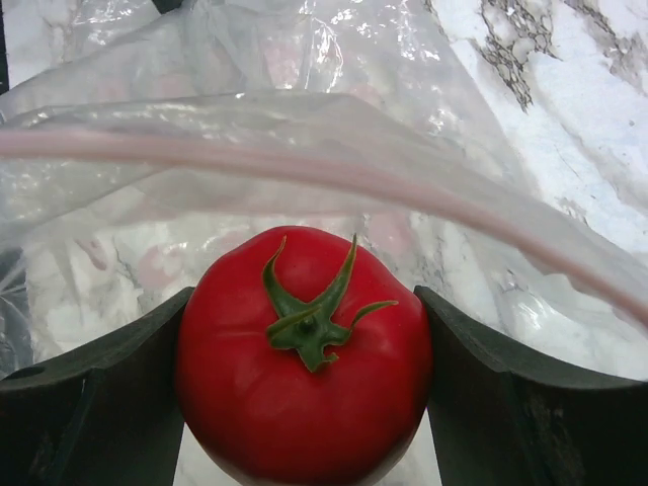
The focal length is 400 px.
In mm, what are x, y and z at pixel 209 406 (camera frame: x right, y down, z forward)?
(-28, 38, 93)

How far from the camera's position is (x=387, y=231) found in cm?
27.7

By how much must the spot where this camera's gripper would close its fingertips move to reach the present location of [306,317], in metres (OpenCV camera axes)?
(0.001, -0.003, -0.055)

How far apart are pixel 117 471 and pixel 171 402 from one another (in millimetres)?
27

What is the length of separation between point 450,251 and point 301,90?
0.163m

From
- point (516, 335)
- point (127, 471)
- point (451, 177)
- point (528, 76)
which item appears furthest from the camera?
point (528, 76)

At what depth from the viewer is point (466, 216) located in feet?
0.919

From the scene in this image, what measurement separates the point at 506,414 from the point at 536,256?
0.235m

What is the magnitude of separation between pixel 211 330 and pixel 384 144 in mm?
227

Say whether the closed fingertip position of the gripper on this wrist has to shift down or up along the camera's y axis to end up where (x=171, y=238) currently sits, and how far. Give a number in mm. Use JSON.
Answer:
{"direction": "up", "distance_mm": 24}

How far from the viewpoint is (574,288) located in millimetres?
269

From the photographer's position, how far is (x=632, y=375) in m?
0.257

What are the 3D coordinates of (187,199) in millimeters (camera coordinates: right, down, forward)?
(-98, -32, 279)

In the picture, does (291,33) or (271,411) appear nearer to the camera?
(271,411)

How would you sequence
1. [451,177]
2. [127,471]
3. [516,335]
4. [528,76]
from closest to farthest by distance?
1. [127,471]
2. [516,335]
3. [451,177]
4. [528,76]

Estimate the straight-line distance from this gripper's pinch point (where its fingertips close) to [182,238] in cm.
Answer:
15.7

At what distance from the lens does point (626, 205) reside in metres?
0.284

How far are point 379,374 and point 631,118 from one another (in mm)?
328

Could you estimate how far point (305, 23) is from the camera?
1.036 ft

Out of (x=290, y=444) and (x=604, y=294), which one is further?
(x=604, y=294)

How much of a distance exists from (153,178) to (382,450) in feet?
0.829

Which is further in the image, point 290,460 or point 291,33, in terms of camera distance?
point 291,33

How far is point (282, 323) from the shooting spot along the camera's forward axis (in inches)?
3.71

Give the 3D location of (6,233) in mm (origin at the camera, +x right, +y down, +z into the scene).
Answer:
(-222, -8, 273)

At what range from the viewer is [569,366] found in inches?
2.99

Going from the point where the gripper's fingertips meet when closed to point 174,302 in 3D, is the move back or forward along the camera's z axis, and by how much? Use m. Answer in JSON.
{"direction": "back", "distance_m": 0.022}

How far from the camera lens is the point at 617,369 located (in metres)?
0.257
